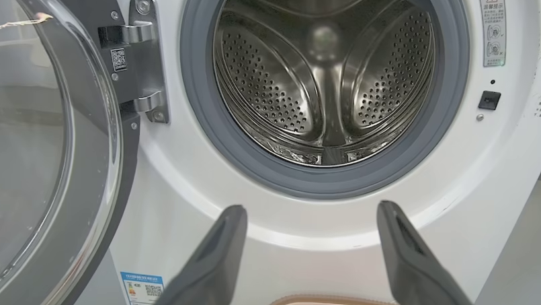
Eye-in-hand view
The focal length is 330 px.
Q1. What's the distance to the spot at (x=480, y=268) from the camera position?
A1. 43.8 centimeters.

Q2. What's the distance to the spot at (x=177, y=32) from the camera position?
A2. 35.9 centimeters.

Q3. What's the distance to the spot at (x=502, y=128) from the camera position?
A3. 35.5 centimeters.

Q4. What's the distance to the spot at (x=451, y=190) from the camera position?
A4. 40.1 centimeters.

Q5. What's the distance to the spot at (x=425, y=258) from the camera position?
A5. 7.3 centimeters.

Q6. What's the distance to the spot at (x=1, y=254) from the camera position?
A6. 26.4 centimeters.

